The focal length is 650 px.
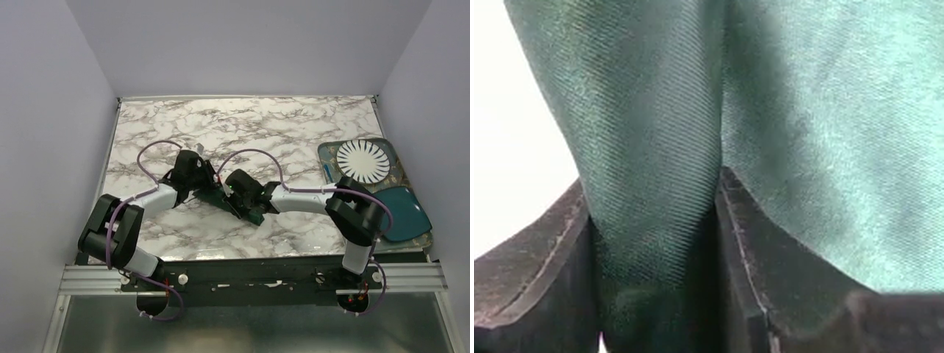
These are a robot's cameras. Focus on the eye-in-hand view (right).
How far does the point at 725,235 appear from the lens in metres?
0.105

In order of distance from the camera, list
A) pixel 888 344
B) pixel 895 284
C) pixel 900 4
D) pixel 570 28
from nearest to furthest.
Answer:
pixel 888 344 < pixel 570 28 < pixel 900 4 < pixel 895 284

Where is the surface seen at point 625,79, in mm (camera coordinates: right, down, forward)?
(-15, -17, 114)

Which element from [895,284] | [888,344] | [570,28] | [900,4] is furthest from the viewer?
[895,284]

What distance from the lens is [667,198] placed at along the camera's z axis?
0.120 metres

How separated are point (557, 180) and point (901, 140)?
8.0cm

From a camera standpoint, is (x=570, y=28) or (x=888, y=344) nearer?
(x=888, y=344)

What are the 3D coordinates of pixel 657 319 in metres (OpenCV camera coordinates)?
(-0.010, 0.027, 0.126)

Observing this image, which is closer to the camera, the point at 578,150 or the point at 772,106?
the point at 578,150

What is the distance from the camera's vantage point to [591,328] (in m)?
0.115

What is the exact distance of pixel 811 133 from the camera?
0.146m

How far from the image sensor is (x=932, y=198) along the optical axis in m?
0.152

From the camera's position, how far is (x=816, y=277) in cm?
8.6

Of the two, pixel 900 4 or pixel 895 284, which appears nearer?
pixel 900 4

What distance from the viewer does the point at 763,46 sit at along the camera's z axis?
5.45 inches

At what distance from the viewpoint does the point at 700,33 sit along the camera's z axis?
0.398 ft

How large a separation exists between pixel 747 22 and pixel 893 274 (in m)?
0.070

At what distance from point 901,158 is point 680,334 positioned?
0.063m

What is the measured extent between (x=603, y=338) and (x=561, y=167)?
0.141 feet

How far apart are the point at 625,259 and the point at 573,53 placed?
3.9 cm

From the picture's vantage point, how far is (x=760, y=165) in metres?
0.149

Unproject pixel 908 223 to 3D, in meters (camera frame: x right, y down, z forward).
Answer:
(0.046, 0.011, 0.154)
